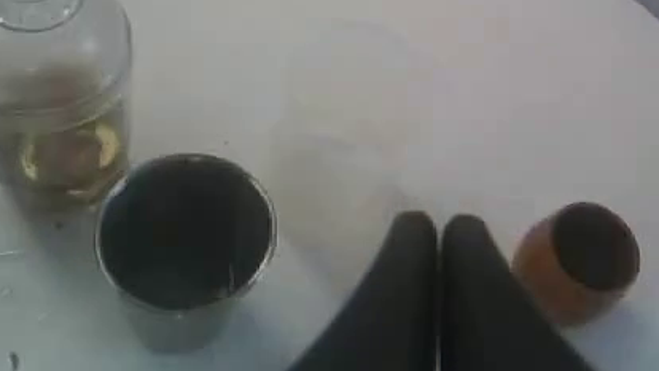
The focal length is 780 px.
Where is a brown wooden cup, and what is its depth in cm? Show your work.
Position in the image: (577, 261)
Edge pixels: (547, 218), (612, 305)
Size in the image = √((612 - 547)² + (305 - 218)²) = 109 px
True size ≈ 6.9 cm
Distance = focal length × true size / size in the image = 780 × 6.9 / 109 = 49.4 cm
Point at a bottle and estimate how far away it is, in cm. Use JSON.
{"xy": [38, 35], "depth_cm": 37.1}
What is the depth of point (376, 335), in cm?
8.2
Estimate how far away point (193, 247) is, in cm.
44.8
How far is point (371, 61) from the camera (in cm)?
65.7
